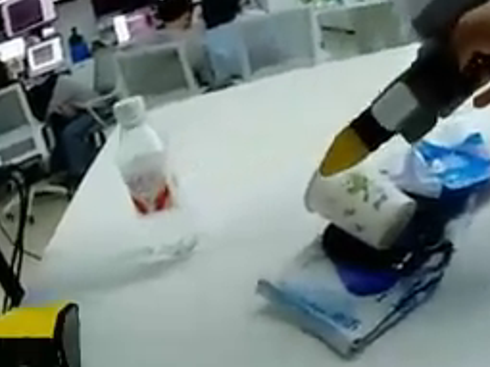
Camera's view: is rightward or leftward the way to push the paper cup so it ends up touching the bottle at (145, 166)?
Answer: leftward
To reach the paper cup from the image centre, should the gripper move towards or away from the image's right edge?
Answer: towards
